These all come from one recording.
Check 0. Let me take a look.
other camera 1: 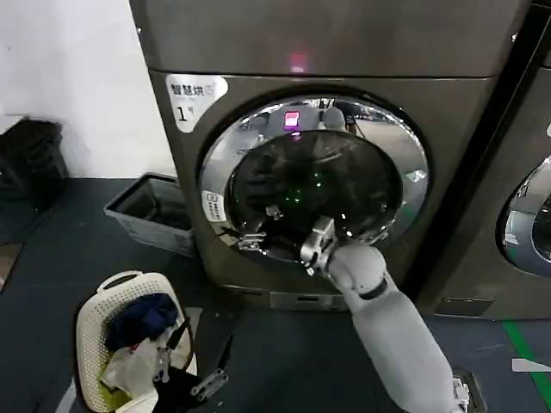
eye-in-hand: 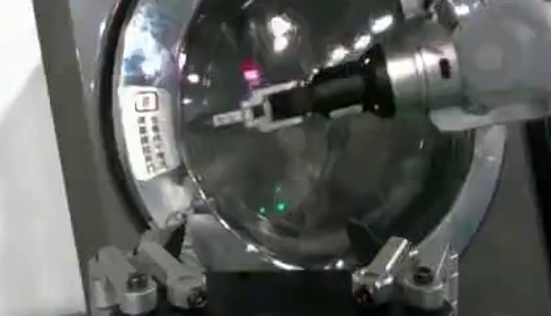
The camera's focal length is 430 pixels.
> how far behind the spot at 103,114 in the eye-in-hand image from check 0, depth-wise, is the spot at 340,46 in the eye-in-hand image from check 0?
about 0.096 m
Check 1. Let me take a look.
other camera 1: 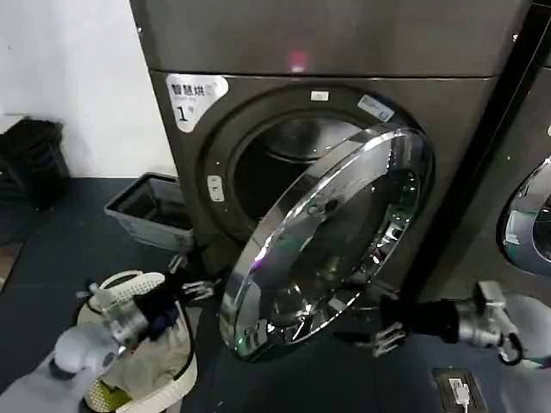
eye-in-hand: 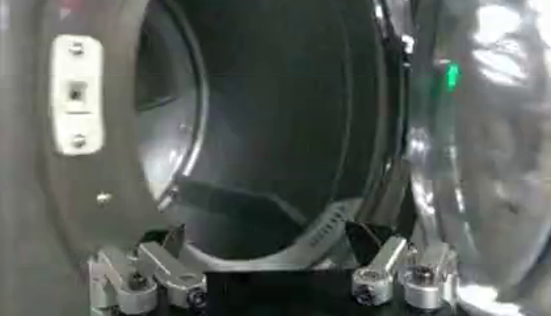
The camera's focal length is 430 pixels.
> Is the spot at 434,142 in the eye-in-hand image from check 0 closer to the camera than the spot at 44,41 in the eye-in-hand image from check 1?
nope
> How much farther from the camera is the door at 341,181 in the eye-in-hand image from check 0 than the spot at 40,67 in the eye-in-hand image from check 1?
0.347 m
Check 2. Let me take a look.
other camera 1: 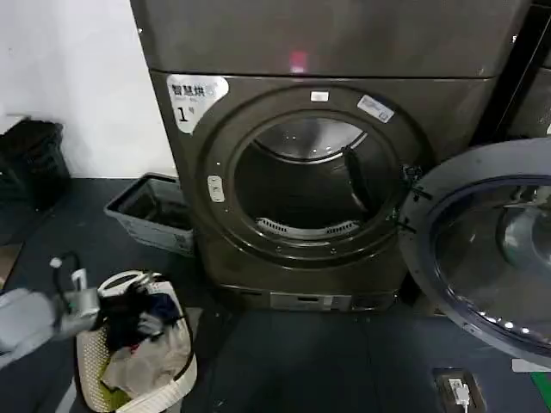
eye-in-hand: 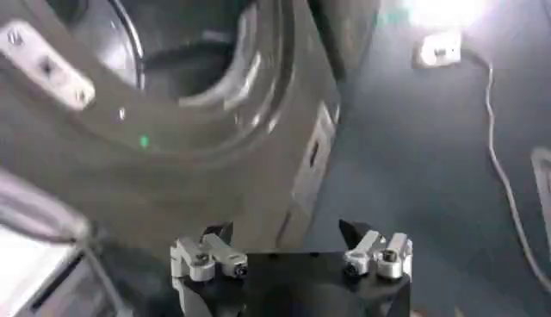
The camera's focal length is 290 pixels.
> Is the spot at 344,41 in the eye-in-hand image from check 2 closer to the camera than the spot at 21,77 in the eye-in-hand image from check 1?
nope
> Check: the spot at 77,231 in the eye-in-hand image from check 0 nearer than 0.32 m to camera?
nope
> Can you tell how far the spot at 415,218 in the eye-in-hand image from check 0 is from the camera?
about 0.618 m
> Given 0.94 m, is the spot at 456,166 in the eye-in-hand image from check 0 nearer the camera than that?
yep
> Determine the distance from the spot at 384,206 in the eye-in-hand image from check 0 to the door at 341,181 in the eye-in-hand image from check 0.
about 0.071 m
